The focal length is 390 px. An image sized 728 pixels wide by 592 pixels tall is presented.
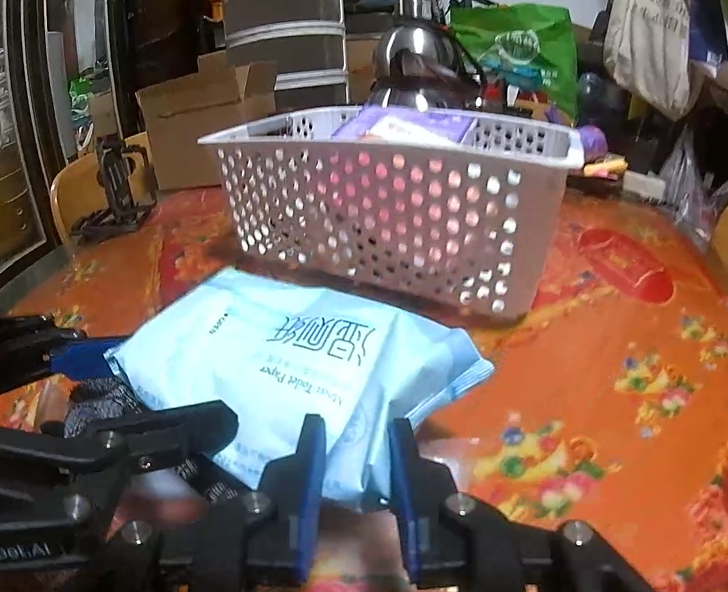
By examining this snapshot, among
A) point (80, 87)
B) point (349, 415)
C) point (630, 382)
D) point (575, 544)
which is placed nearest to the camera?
point (575, 544)

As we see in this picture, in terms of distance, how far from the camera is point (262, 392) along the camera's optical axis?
0.13 m

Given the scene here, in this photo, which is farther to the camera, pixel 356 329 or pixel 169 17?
pixel 169 17

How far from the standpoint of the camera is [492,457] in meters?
0.18

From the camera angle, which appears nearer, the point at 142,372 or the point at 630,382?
the point at 142,372

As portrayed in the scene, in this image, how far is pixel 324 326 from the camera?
0.15 meters

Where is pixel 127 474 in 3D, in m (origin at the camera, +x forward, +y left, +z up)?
(0.086, 0.066, -0.049)

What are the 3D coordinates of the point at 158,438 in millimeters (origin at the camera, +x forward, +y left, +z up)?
(102, 63, -43)

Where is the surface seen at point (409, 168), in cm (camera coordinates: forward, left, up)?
(22.2, -2.7, 7.6)

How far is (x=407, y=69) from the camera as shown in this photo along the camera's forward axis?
1.509 feet

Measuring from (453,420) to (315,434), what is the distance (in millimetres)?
116

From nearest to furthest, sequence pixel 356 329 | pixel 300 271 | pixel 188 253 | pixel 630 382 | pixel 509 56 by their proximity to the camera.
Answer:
1. pixel 356 329
2. pixel 630 382
3. pixel 300 271
4. pixel 188 253
5. pixel 509 56

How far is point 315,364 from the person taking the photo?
140 millimetres

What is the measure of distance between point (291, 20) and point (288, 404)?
69.2 cm

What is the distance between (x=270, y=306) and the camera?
166 mm

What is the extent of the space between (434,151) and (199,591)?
220 mm

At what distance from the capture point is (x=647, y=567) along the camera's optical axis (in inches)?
4.37

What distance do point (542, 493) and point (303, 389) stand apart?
12.8 cm

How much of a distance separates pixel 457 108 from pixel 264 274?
351mm

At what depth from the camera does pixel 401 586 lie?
0.13 m

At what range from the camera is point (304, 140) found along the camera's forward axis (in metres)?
0.24

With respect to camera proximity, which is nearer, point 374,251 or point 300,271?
point 374,251

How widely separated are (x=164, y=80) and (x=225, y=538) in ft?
4.63
